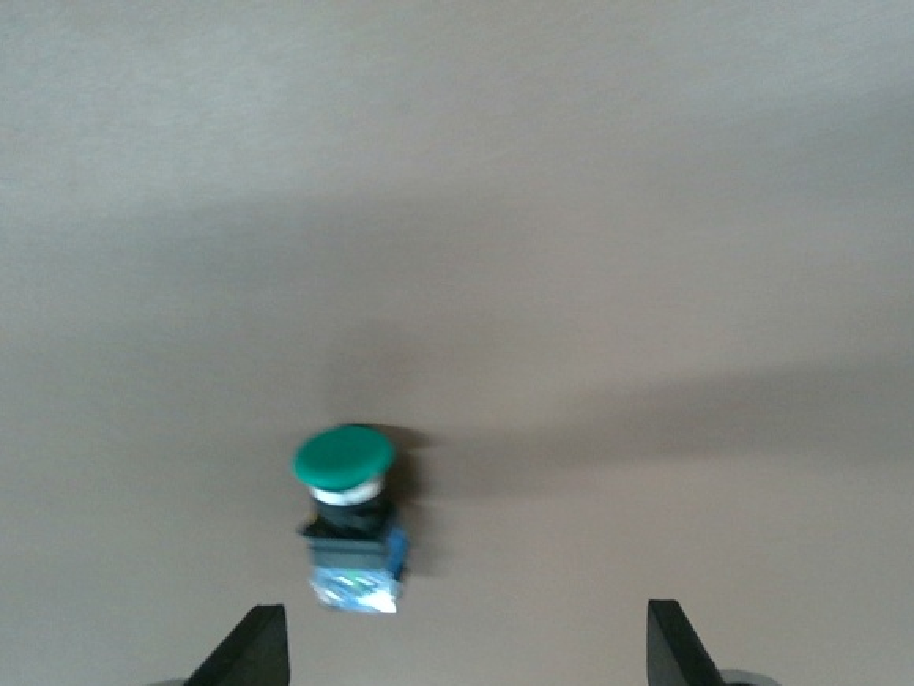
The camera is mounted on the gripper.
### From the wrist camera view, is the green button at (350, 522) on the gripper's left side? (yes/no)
yes

